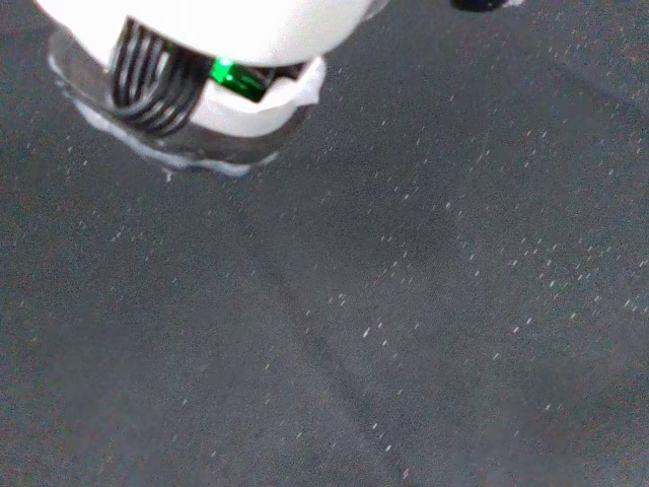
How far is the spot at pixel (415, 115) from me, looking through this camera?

The spot at pixel (415, 115) sits about 12.7 in away.

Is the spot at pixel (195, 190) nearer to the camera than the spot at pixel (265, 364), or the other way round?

Should be the spot at pixel (265, 364).

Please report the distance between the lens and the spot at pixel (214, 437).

Approximately 7.6 in.

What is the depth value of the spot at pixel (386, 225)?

Maybe 10.3 in.

